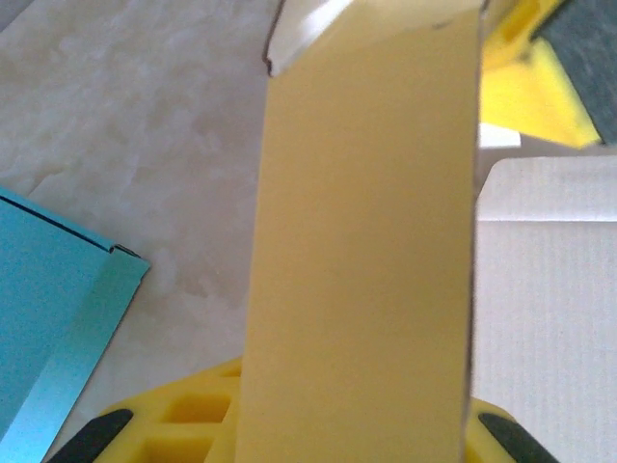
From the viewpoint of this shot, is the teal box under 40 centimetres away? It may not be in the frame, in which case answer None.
Yes
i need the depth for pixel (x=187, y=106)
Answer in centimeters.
~24.4 centimetres
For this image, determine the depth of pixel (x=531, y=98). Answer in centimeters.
~9.0 centimetres
